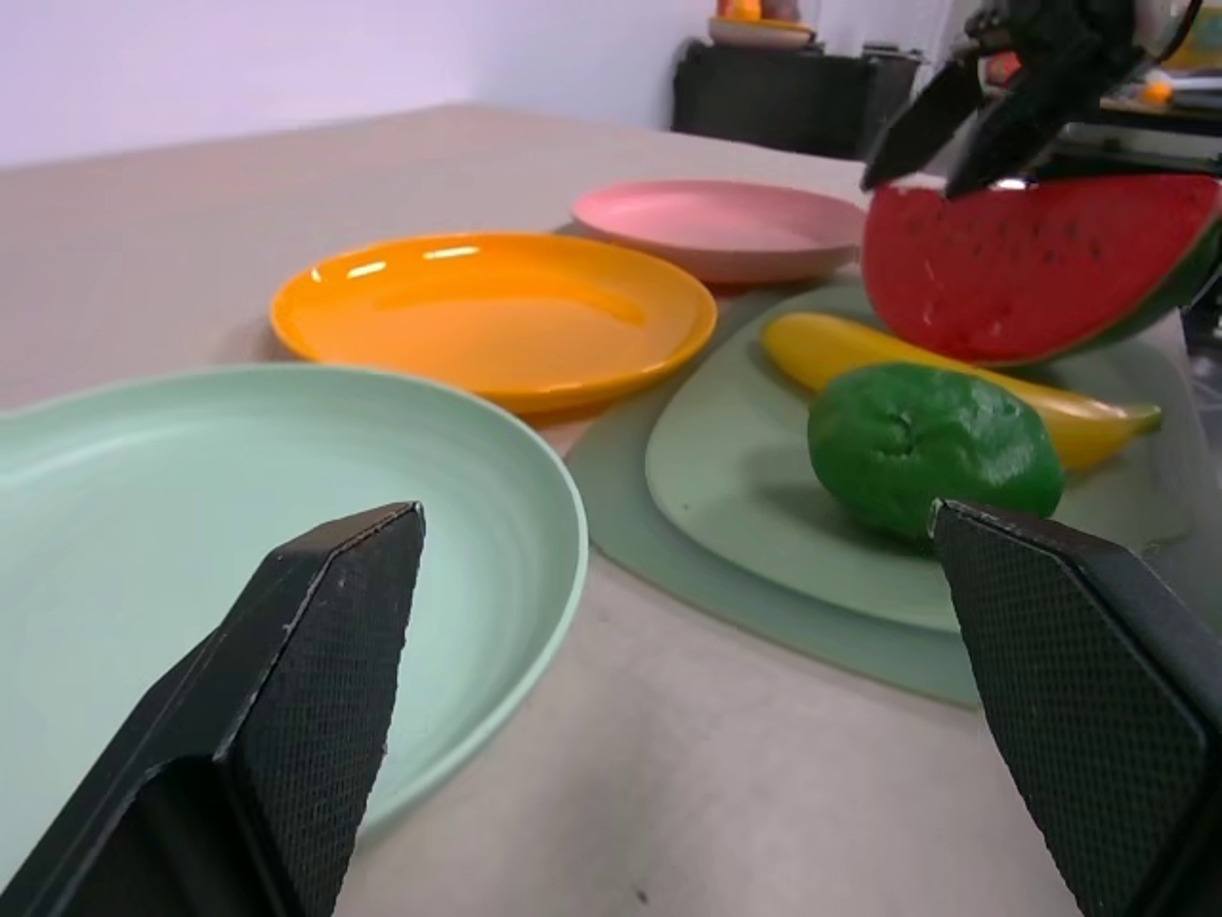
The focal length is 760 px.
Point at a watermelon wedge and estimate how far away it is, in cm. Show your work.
Location: (999, 276)
Opposite edges: (1039, 185), (1047, 359)
Apparent size = √((1047 − 1039)² + (359 − 185)²) = 174 px
Actual size ≈ 7.0 cm
Depth = focal length × actual size ÷ apparent size = 760 × 7.0 ÷ 174 = 30.6 cm
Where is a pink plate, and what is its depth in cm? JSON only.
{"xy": [728, 230], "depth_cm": 50.8}
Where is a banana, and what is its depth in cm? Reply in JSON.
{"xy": [812, 344], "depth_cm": 30.3}
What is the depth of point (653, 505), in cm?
23.5
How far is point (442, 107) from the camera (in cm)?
92.2
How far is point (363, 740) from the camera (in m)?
0.080
